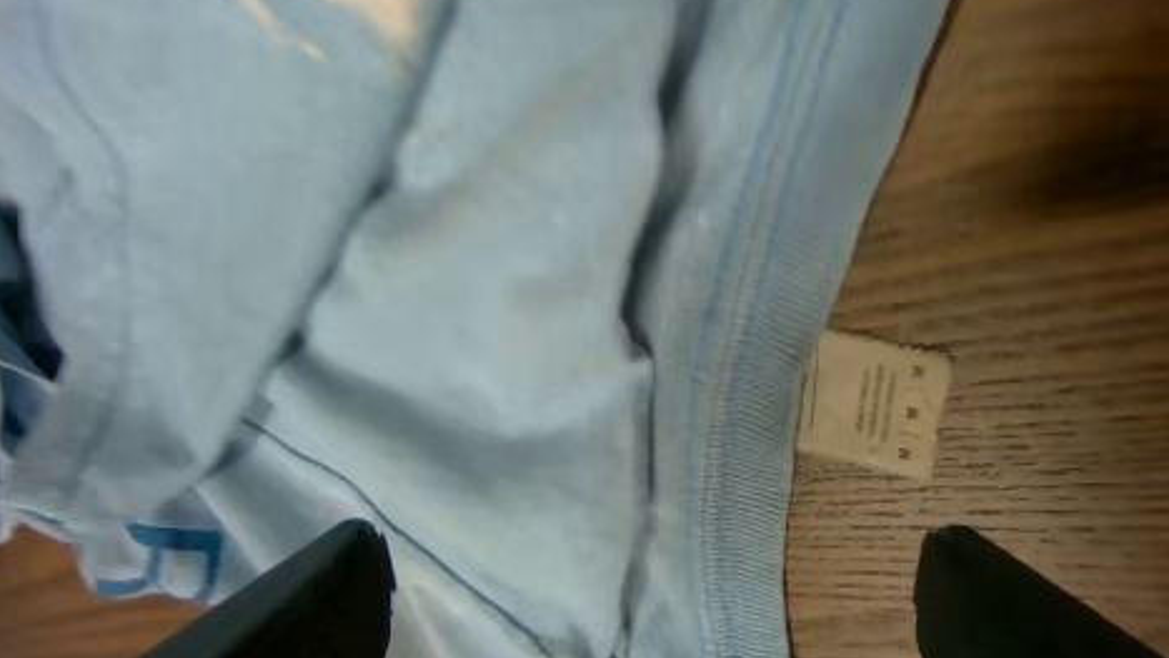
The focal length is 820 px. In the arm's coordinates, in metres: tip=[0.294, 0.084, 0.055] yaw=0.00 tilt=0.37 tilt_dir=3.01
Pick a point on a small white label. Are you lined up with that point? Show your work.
Small white label: pixel (872, 381)
Going straight down, the gripper lands at: (778, 338)
Error right in the image ≈ 0.018 m
Error up in the image ≈ -0.006 m
Image right, in the arm's axes = (cos(yaw), sin(yaw)) = (cos(0.00), sin(0.00)) = (1.000, 0.000)
Image up, in the arm's axes = (-sin(yaw), cos(yaw)) = (0.000, 1.000)
Move = error right × image right + error up × image up = 0.018 × (1.000, 0.000) + (-0.006) × (0.000, 1.000) = (0.018, -0.006) m
Target = tip + move = (0.294, 0.084) + (0.018, -0.006) = (0.312, 0.078) m
Length of the move = √(0.018² + (-0.006)²) = 0.019 m
Lined up (within 0.02 m)? 0.019 < 0.02, so yes
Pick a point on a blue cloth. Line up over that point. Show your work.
Blue cloth: pixel (439, 93)
Going straight down, the gripper lands at: (778, 338)
Error right in the image ≈ -0.070 m
Error up in the image ≈ 0.040 m
Image right, in the arm's axes = (cos(yaw), sin(yaw)) = (cos(0.00), sin(0.00)) = (1.000, 0.000)
Image up, in the arm's axes = (-sin(yaw), cos(yaw)) = (0.000, 1.000)
Move = error right × image right + error up × image up = -0.070 × (1.000, 0.000) + 0.040 × (0.000, 1.000) = (-0.070, 0.040) m
Target = tip + move = (0.294, 0.084) + (-0.070, 0.040) = (0.224, 0.124) m
Length of the move = √((-0.070)² + 0.040²) = 0.081 m
Lined up already (within 0.02 m)? 0.081 ≥ 0.02, so no
